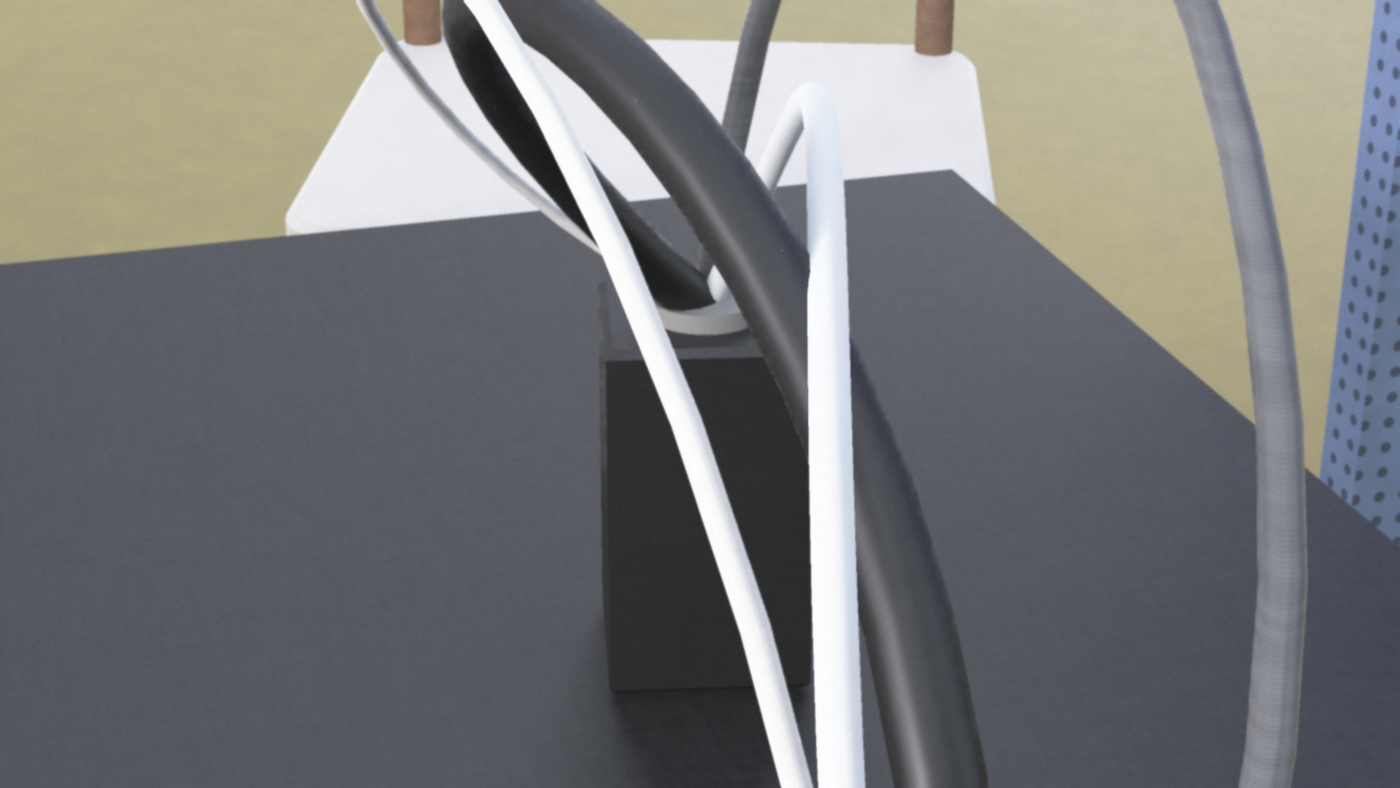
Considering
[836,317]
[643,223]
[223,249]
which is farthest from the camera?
[223,249]

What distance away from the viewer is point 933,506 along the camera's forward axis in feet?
2.531

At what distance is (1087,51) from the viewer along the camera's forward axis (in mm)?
3457

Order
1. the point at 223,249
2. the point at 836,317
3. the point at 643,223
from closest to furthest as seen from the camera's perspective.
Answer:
the point at 836,317 < the point at 643,223 < the point at 223,249

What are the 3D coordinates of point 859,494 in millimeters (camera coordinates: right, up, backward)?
(23, -14, -359)

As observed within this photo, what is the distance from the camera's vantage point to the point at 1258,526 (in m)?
0.394

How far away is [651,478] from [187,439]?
0.228 m

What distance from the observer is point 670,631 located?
662 mm

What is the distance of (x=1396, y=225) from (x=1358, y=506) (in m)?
0.161

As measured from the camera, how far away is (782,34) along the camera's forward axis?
3526 mm

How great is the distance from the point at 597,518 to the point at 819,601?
17.03 inches

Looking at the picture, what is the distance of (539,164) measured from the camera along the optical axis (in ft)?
1.899

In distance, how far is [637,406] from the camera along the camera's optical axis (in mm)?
635

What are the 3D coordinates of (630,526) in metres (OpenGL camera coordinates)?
(-0.018, -0.034, -0.649)

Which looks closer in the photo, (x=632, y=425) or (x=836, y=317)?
(x=836, y=317)

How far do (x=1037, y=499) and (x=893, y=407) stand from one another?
78mm

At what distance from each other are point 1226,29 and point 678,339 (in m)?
0.223

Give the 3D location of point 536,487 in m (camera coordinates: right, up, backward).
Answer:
(-0.051, -0.029, -0.782)

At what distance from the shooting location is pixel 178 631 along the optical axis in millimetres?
700

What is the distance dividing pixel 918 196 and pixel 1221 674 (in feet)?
1.243

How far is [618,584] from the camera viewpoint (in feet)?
2.150

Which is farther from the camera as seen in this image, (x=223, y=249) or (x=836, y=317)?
(x=223, y=249)
